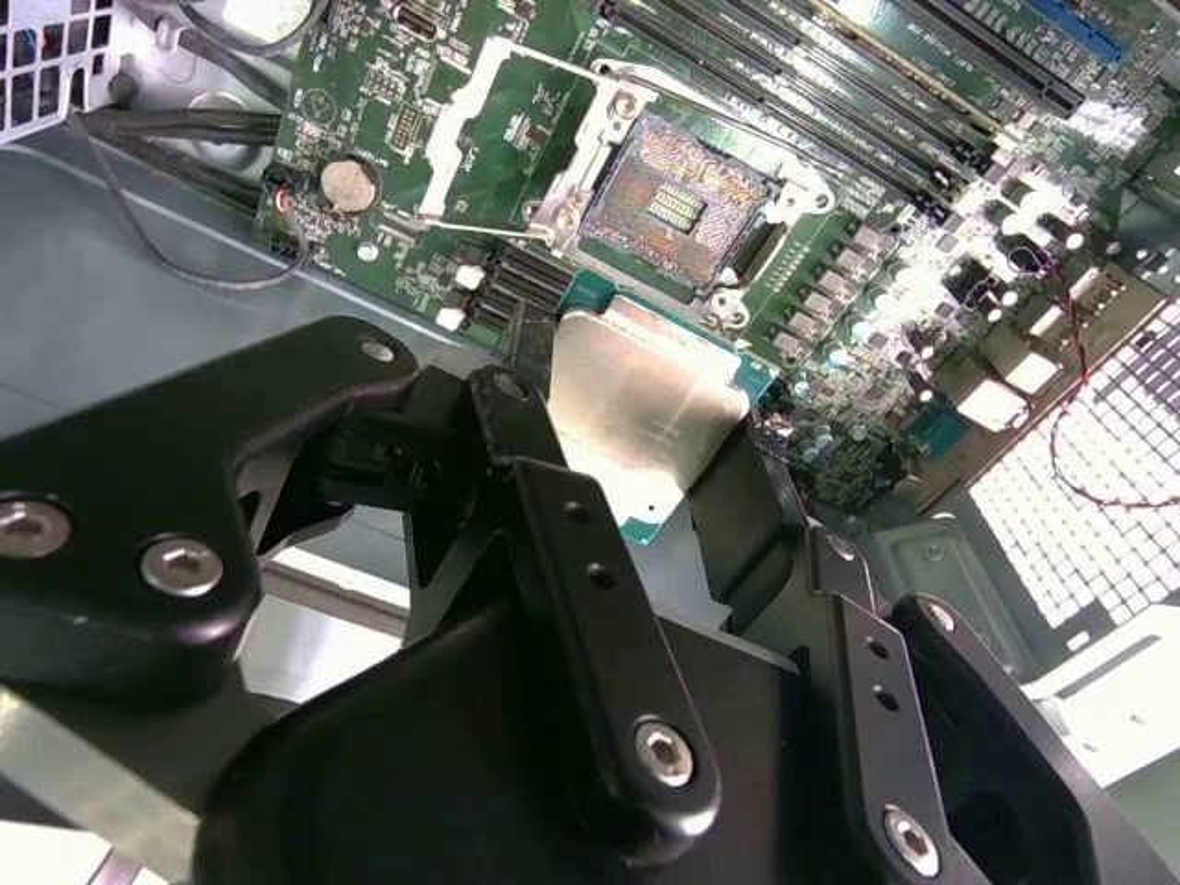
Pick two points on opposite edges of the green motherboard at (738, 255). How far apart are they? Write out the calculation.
Real size ≈ 31.6 cm
Opposite edges: (316, 255), (1125, 255)
Size in the image = 1125 - 316 = 809 px
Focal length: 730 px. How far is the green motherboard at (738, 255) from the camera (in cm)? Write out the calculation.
Depth = focal length × real size / size in the image = 730 × 31.6 / 809 = 28.5 cm
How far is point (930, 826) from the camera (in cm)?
7.1
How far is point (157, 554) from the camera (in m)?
0.062
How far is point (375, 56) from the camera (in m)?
0.251
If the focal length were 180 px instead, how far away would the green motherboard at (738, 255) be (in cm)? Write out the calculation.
Depth = focal length × real size / size in the image = 180 × 31.6 / 809 = 7.0 cm
